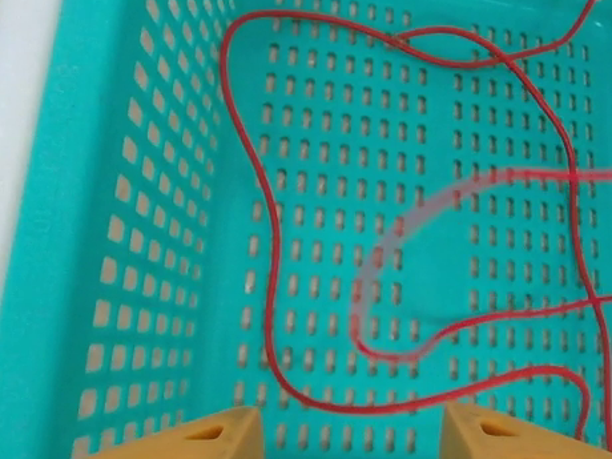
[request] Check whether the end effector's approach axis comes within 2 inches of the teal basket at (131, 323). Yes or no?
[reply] no
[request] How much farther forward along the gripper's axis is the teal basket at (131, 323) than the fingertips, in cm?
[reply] 4.8 centimeters
